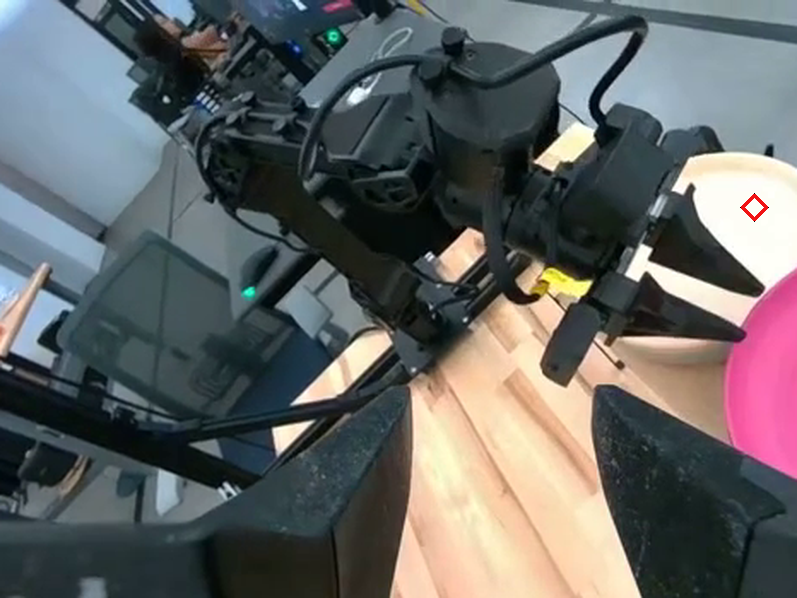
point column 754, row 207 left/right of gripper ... right
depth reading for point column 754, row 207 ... 45.8 centimeters
